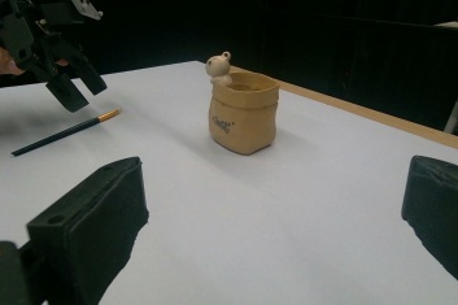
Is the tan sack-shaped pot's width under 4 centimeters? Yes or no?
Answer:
no
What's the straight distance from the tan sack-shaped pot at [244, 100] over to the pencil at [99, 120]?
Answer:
Close to 22.1 centimeters.
